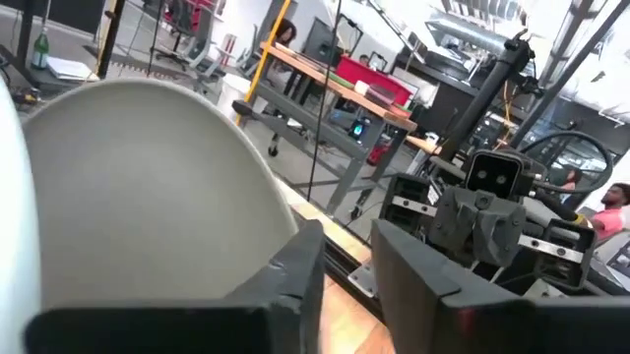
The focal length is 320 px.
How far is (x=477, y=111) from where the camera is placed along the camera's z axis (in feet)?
3.261

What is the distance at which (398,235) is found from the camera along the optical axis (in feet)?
0.294

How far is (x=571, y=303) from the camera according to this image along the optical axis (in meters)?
0.036

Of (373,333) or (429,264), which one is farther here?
(373,333)

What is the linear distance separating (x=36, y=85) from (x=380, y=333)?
2.905 m

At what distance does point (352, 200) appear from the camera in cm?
322.9

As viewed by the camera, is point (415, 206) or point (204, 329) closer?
point (204, 329)

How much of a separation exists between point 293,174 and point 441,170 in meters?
2.463

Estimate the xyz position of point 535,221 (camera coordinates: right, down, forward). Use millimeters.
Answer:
(218, 41, 315)

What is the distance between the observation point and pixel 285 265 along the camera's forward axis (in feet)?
0.233

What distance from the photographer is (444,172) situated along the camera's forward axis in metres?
0.995

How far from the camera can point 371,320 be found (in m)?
0.505

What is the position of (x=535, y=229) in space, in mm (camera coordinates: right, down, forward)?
(207, 47, 300)

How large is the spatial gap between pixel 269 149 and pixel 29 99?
2063 millimetres

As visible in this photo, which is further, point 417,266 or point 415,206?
point 415,206

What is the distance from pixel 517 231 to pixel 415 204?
9.6 centimetres

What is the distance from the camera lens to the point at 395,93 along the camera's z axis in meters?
2.570
